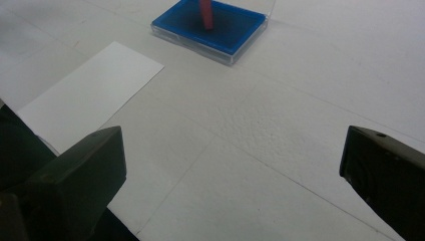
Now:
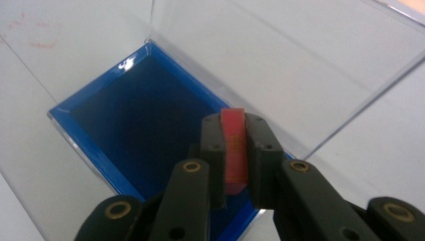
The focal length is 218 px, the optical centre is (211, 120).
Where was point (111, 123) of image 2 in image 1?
[180, 20]
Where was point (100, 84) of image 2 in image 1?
[171, 11]
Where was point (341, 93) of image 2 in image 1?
out of view
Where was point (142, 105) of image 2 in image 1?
[192, 13]
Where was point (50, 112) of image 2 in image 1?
[152, 22]
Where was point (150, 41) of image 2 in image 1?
out of view
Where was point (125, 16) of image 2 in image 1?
out of view
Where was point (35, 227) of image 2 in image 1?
[156, 63]
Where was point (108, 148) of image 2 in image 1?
[182, 27]
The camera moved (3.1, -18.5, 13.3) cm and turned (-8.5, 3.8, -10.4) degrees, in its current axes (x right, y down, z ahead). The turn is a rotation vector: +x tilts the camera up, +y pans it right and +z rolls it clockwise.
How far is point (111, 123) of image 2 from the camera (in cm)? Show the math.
Match in image 1: (180, 20)
Lens distortion: small
With the camera's turn undone = (180, 20) rotated by (8.5, -3.8, 10.4) degrees = (185, -29)
Disparity in y = -29 - 123 = -152 px
Pixels from centre = -29 - 120 = -149 px
Depth = (focal length · move down - pixels from centre · move ahead) / disparity = (218 · (-18.5) - (-149) · 13.3) / (-152) = (-4033 - (-1981.7)) / (-152) = -2051.3 / (-152) = 13.5 cm
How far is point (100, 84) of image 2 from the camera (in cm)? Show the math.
Match in image 1: (171, 11)
Lens distortion: small
With the camera's turn undone = (171, 11) rotated by (8.5, -3.8, 10.4) degrees = (177, -42)
Disparity in y = -42 - 84 = -126 px
Pixels from centre = -42 - 120 = -162 px
Depth = (focal length · move down - pixels from centre · move ahead) / disparity = (218 · (-18.5) - (-162) · 13.3) / (-126) = (-4033 - (-2154.6)) / (-126) = -1878.4 / (-126) = 14.9 cm
